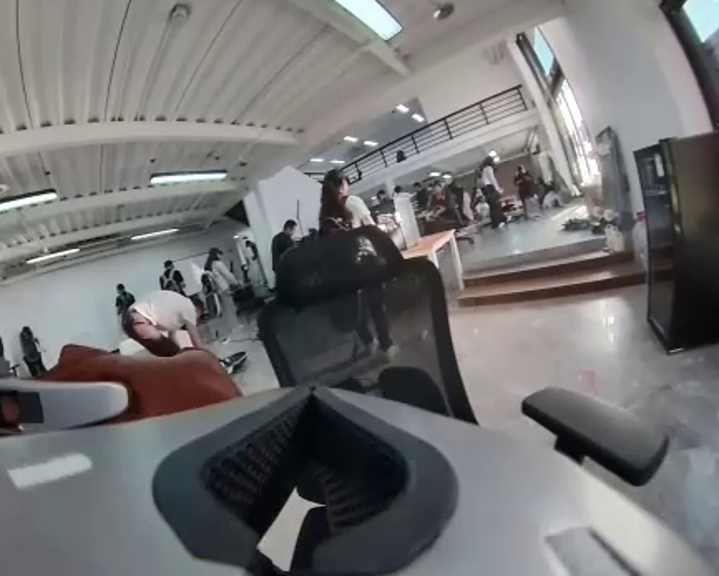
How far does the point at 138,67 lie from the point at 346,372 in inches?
107.03

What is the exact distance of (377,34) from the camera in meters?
1.51

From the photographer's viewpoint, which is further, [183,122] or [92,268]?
[92,268]

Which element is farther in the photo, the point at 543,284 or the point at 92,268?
the point at 92,268

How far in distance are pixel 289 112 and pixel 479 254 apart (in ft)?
11.09

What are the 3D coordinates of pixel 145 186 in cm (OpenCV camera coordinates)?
(-362.0, -169.4, 312.6)

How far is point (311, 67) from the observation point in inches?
83.91

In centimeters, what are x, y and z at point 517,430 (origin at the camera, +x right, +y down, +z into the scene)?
(76.4, 68.2, 106.1)

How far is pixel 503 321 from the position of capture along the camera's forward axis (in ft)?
6.86

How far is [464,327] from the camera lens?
2.22 metres

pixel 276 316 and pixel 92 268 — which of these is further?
pixel 92 268

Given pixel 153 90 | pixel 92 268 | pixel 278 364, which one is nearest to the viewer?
pixel 278 364

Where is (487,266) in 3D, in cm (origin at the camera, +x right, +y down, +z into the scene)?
(160.5, -24.7, 303.9)

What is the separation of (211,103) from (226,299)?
3107 millimetres

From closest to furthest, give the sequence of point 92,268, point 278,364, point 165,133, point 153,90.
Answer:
1. point 278,364
2. point 153,90
3. point 165,133
4. point 92,268

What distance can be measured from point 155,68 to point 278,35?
1.15 meters

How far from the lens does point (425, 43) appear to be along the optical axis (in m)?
2.19

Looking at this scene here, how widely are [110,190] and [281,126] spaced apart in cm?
301.9

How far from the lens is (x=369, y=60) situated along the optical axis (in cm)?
229.6

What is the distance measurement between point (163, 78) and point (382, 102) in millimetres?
2644

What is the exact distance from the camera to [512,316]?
211.5cm

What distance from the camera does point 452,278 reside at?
140.32 inches

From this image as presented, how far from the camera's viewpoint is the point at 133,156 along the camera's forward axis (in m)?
2.24
